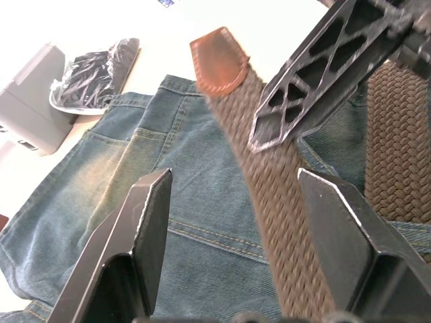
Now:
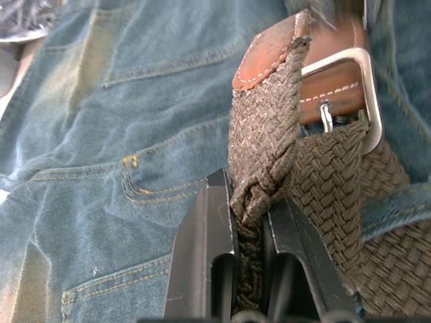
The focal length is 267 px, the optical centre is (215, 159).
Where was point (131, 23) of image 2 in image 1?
[176, 153]
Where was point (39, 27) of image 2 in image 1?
[96, 107]
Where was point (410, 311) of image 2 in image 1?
out of view
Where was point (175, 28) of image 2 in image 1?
[215, 190]
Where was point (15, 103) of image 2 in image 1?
[50, 180]
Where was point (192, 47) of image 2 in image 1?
[226, 229]
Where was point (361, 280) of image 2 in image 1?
out of view
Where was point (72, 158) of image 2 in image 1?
hidden
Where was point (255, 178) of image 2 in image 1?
moved
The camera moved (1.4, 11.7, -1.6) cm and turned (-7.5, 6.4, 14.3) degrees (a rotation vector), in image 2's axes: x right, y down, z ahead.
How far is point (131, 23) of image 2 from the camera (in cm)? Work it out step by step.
In image 1: (176, 153)
Lens distortion: small
Without the rotation = (176, 153) rotated by (7.5, -6.4, -14.3) degrees = (140, 132)
Shift in y = 132 - 23 = 109 px
Pixels from centre = 132 - 159 = -27 px
Depth = (focal length × move down - pixels from centre × move ahead) / shift = (267 × 11.7 - (-27) × (-1.6)) / 109 = (3123.9 - 43.2) / 109 = 3080.7 / 109 = 28.3 cm
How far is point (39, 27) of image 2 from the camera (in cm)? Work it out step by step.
In image 1: (96, 107)
Lens distortion: small
Without the rotation = (96, 107) rotated by (7.5, -6.4, -14.3) degrees = (40, 104)
Shift in y = 104 - 27 = 77 px
Pixels from centre = 104 - 159 = -55 px
Depth = (focal length × move down - pixels from centre × move ahead) / shift = (267 × 11.7 - (-55) × (-1.6)) / 77 = (3123.9 - 88) / 77 = 3035.9 / 77 = 39.4 cm
